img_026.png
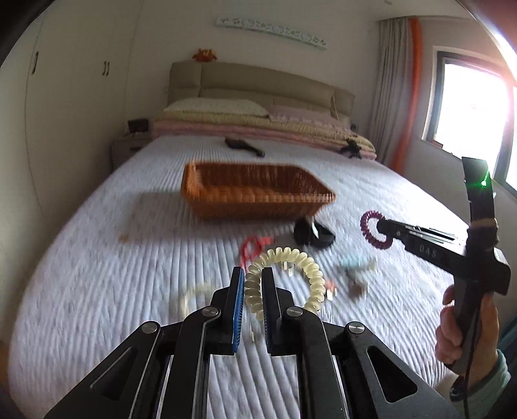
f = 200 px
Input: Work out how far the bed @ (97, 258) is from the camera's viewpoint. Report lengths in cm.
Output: 23 centimeters.
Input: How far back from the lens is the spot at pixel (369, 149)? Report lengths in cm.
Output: 140 centimeters.
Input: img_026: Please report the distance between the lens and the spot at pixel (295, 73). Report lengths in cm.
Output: 160 centimeters.
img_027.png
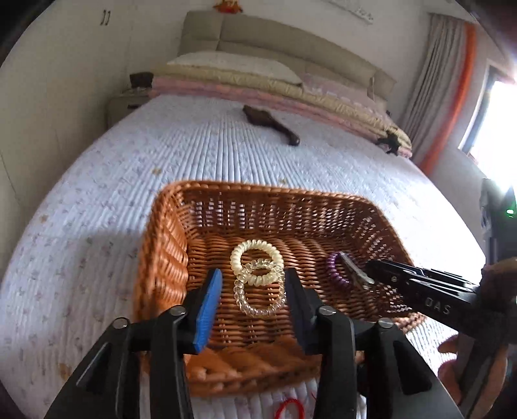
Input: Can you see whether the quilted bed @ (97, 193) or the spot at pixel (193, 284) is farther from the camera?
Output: The quilted bed @ (97, 193).
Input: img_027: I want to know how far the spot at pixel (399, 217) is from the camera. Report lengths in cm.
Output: 40 centimeters.
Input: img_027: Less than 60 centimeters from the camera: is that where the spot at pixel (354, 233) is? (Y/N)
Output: Y.
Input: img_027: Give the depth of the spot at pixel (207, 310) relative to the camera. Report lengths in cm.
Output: 8 centimeters.
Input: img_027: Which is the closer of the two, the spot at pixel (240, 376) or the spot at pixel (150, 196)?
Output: The spot at pixel (240, 376).
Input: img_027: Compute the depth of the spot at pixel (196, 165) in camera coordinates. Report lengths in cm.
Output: 34 centimeters.
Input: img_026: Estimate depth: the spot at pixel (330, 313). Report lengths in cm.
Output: 22 centimeters.
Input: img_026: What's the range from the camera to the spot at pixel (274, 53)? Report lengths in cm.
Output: 145 centimeters.
